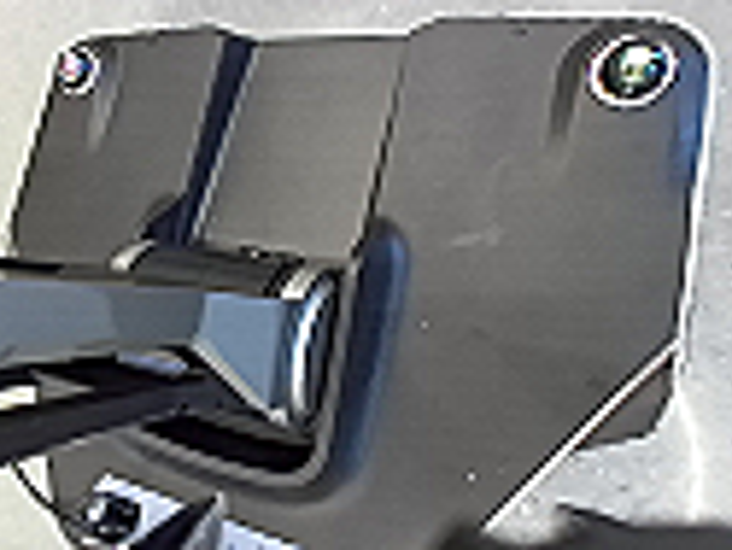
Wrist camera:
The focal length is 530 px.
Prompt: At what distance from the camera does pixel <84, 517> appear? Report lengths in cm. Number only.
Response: 44.6

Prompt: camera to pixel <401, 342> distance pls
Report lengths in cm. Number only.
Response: 40.4

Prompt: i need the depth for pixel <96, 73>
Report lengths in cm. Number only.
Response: 54.5

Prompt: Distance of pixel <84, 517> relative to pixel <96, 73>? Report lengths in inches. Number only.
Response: 17.6

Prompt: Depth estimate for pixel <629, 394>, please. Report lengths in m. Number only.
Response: 0.377

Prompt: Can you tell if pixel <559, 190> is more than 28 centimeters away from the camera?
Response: yes

